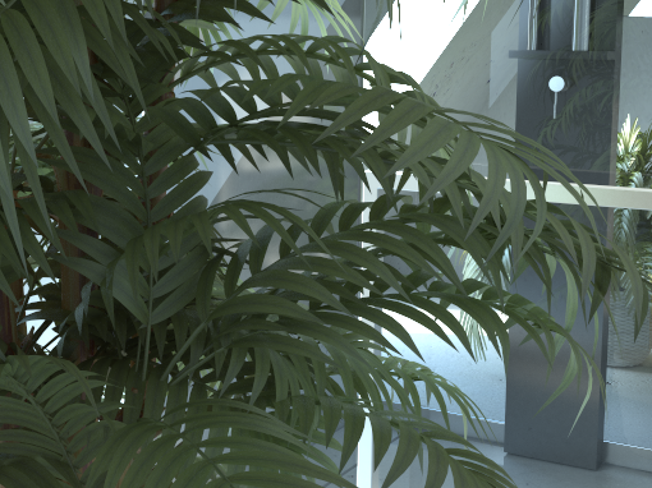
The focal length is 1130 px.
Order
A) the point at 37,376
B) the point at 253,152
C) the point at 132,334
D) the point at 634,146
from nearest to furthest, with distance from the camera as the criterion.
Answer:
the point at 37,376, the point at 132,334, the point at 634,146, the point at 253,152

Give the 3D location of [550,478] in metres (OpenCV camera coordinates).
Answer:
(0.39, 0.41, 2.03)

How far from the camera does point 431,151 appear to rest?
0.60 m

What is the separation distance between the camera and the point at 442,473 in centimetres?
78

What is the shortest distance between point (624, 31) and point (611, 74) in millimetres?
73

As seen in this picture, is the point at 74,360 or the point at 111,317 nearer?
the point at 111,317

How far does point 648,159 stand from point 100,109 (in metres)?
1.33

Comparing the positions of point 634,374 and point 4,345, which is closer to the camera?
point 4,345

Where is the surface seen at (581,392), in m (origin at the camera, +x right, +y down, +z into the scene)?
(0.44, 0.26, 1.98)

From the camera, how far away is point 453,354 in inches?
82.3

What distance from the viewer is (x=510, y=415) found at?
205 cm

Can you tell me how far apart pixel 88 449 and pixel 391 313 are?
131 centimetres

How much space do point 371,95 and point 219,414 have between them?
0.26 meters

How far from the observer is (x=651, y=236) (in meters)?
1.89

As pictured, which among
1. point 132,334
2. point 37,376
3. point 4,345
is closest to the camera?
point 37,376

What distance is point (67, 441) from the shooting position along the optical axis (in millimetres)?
907

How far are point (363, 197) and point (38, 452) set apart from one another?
119 centimetres

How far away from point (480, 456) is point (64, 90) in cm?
39

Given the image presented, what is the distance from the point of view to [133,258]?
0.79m

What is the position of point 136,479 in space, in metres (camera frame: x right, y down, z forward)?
(-0.12, 0.14, 0.70)

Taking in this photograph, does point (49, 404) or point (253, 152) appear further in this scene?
point (253, 152)

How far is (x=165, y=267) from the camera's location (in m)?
0.87

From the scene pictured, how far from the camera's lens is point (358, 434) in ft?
2.68
